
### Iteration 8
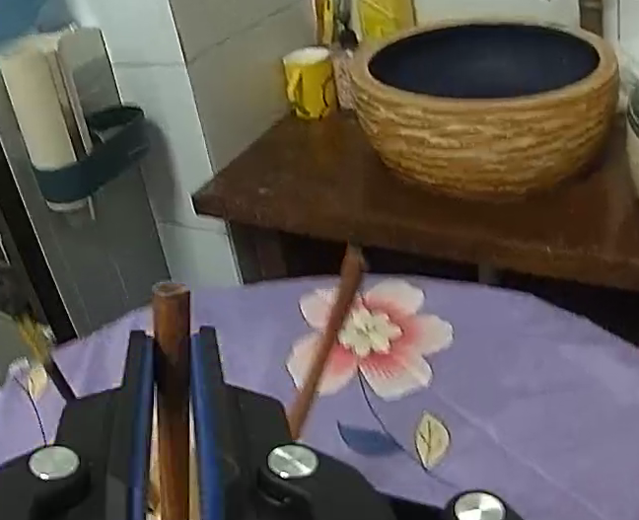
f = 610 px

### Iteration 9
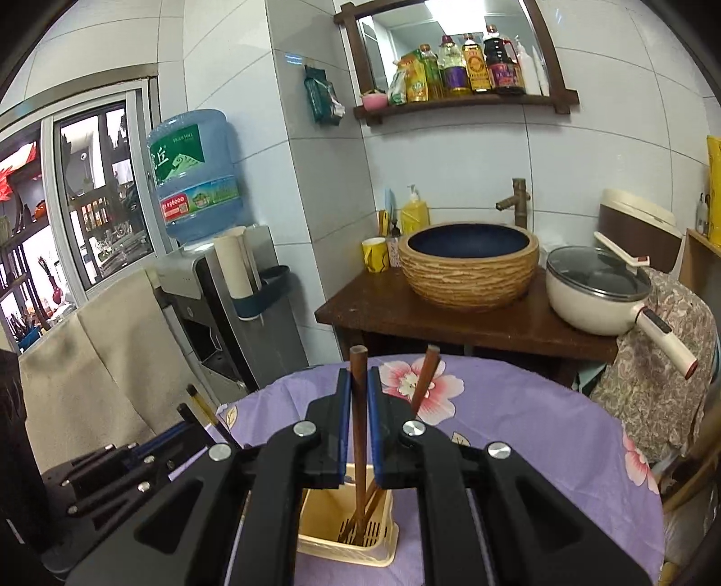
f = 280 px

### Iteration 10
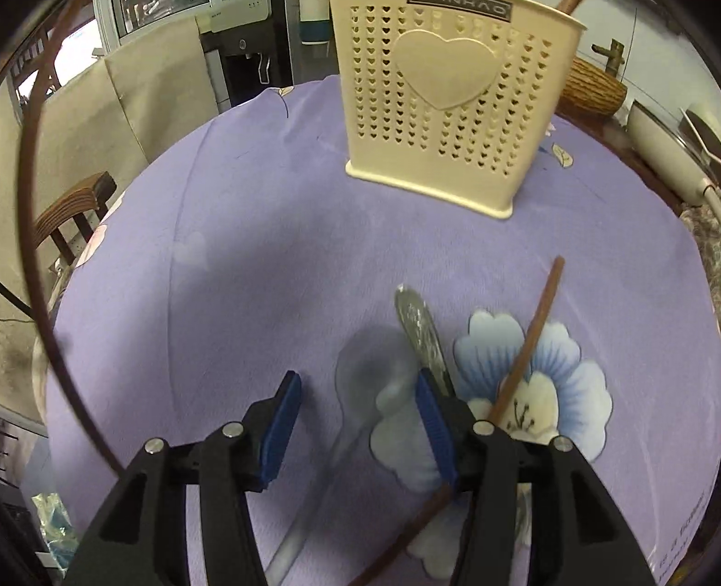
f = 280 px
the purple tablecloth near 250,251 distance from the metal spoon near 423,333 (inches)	4.6
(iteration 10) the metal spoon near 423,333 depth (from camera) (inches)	5.4
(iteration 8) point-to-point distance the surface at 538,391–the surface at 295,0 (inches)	33.5
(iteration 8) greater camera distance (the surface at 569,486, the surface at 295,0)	surface at 295,0
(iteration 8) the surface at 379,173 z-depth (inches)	34.0
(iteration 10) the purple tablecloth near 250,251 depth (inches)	6.6
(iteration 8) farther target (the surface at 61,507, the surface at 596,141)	surface at 596,141
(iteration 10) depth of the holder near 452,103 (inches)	5.1
